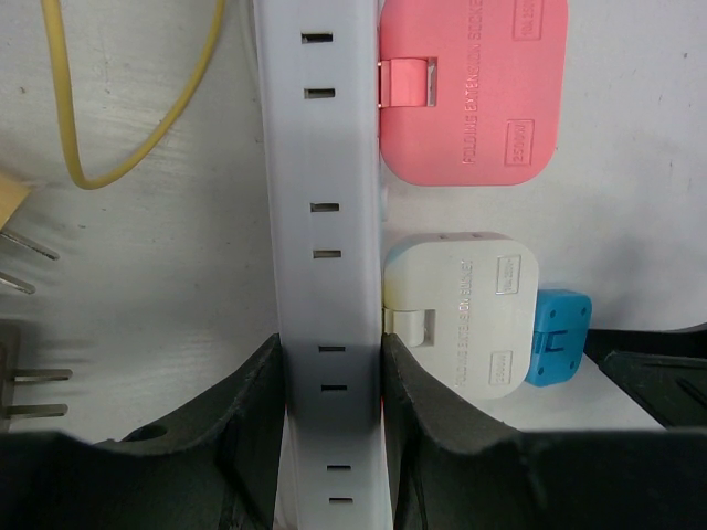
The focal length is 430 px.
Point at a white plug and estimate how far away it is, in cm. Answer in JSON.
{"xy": [460, 292], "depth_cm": 15.2}
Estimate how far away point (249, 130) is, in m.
0.170
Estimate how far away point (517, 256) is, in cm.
15.2
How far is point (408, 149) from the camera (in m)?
0.134
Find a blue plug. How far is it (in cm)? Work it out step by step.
Pixel: (563, 311)
Edges: (553, 383), (566, 290)
Size in pixels = sqrt((566 - 553)^2 + (383 - 290)^2) = 94 px
True size ≈ 6.5 cm
Distance from the camera = focal length * true size / size in pixels = 430 * 6.5 / 94 = 29.7 cm
